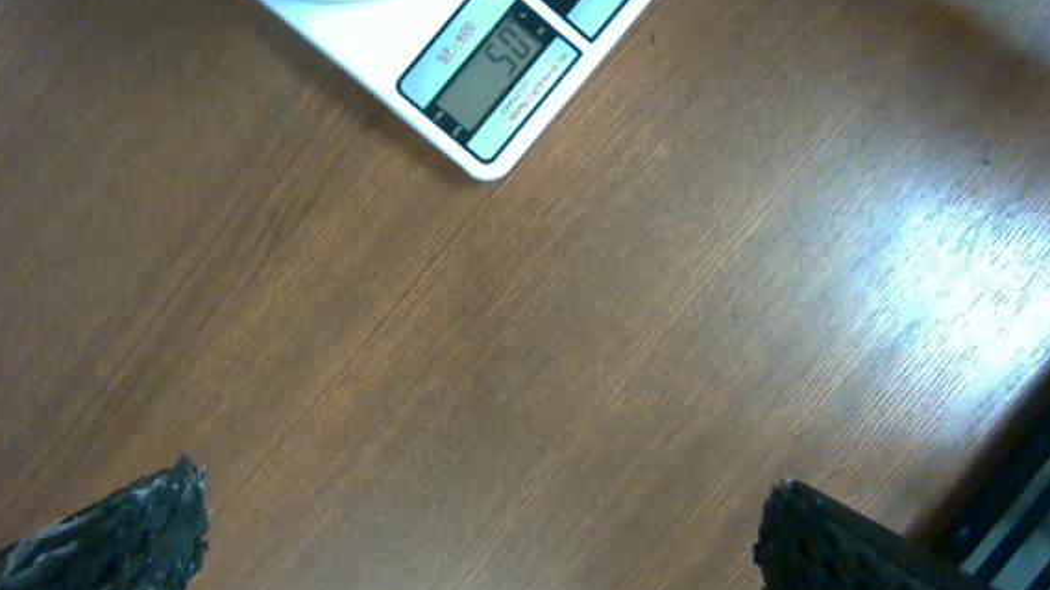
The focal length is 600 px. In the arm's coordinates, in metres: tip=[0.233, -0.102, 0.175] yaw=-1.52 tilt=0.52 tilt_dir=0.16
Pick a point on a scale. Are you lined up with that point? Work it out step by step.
Scale: pixel (474, 41)
Going straight down, the gripper lands at: (514, 390)
Offset right in the picture ≈ -0.019 m
Offset up in the picture ≈ 0.158 m
Picture right, in the arm's axes = (cos(yaw), sin(yaw)) = (cos(-1.52), sin(-1.52)) = (0.051, -0.999)
Picture up, in the arm's axes = (-sin(yaw), cos(yaw)) = (0.999, 0.051)
Move = offset right × picture right + offset up × picture up = -0.019 × (0.051, -0.999) + 0.158 × (0.999, 0.051) = (0.157, 0.027) m
New position = tip + move = (0.233, -0.102) + (0.157, 0.027) = (0.390, -0.075) m
Distance to move = √(0.157² + 0.027²) = 0.159 m
Lined up (within 0.02 m)? 0.159 ≥ 0.02, so no
